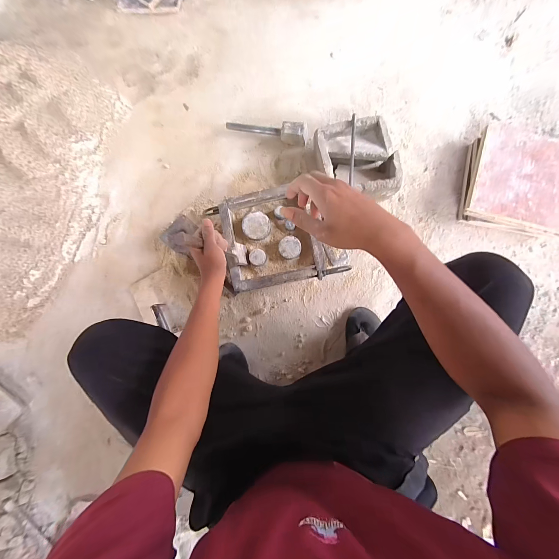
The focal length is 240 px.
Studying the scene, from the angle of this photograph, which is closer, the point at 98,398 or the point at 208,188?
the point at 98,398

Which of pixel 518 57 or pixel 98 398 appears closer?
pixel 98 398

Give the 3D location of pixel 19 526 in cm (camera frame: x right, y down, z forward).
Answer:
(-78.9, 75.0, 72.4)

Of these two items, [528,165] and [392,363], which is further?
[528,165]

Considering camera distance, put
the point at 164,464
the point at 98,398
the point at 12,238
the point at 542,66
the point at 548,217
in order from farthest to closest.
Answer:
the point at 12,238 → the point at 542,66 → the point at 548,217 → the point at 98,398 → the point at 164,464

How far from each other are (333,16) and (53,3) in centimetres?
107.0

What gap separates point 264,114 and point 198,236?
55.9 cm

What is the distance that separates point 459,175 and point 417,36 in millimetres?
440

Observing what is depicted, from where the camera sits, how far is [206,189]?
790 mm

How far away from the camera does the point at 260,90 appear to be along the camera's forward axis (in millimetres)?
774

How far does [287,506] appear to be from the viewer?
9.41 inches

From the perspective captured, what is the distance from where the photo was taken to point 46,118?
83.4 centimetres

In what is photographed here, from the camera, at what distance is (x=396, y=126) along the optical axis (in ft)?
2.41

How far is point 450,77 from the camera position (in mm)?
724

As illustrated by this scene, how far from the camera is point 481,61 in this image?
716 millimetres

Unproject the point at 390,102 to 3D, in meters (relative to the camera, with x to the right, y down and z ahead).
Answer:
(0.343, -0.546, 0.739)

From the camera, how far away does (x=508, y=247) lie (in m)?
0.68

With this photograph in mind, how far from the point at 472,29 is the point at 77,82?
1.29m

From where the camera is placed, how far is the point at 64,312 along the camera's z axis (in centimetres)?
80.5

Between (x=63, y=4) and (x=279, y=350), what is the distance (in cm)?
151.4

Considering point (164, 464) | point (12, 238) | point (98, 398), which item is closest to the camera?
point (164, 464)

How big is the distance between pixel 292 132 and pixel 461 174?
0.51 metres

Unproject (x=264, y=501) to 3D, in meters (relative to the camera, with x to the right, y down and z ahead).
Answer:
(-0.016, 0.240, 0.258)
